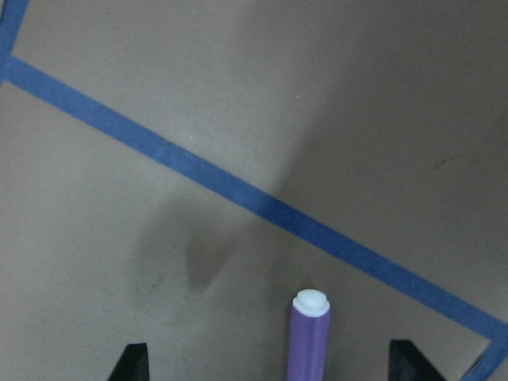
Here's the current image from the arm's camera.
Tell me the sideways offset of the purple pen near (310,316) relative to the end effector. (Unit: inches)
right 0.7 in

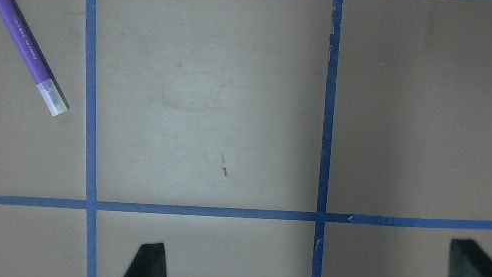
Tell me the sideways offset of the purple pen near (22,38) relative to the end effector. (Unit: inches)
left 10.0 in

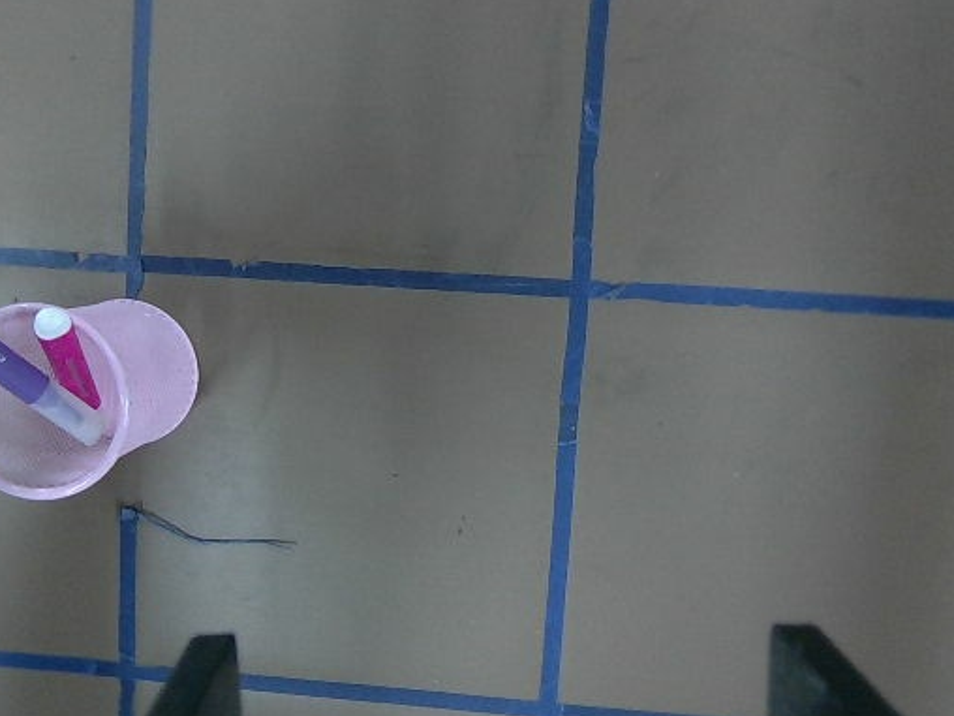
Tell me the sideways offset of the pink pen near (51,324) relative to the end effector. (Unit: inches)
left 7.0 in

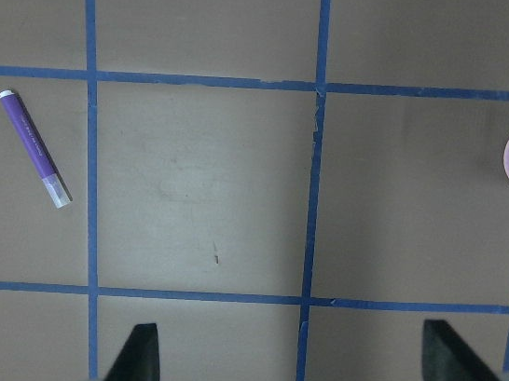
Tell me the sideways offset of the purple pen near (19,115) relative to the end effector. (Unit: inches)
left 10.3 in

